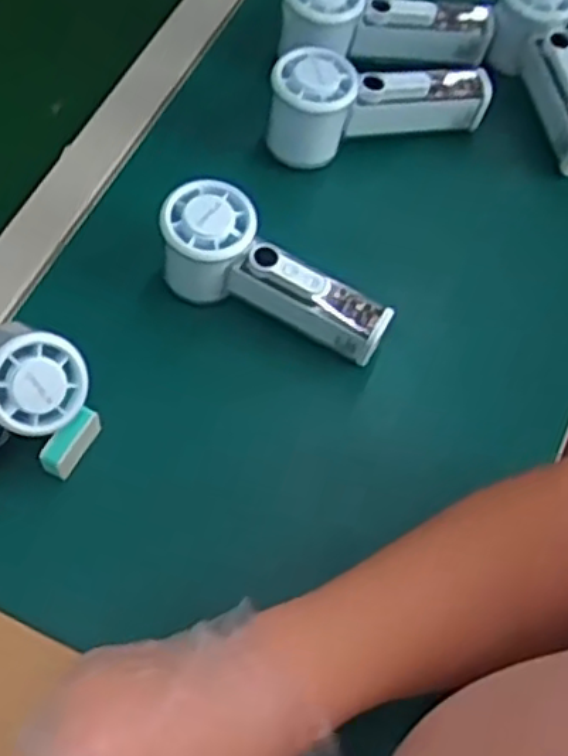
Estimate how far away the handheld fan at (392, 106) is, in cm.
58.7
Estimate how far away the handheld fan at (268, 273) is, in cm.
52.4
